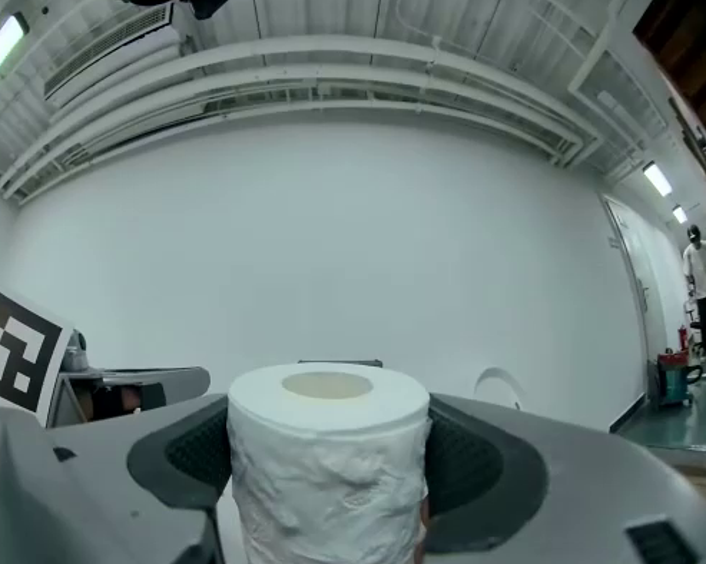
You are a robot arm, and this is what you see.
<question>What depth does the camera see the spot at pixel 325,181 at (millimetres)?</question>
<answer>1038 mm.</answer>
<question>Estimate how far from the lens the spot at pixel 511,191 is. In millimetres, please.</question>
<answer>1201 mm.</answer>
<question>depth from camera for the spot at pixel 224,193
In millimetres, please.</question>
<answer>958 mm.</answer>
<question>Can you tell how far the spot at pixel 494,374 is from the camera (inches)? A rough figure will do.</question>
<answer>31 in.</answer>
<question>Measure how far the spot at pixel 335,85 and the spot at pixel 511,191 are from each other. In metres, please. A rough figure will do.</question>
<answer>1.28 m.</answer>
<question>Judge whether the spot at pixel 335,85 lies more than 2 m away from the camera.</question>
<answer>Nope.</answer>
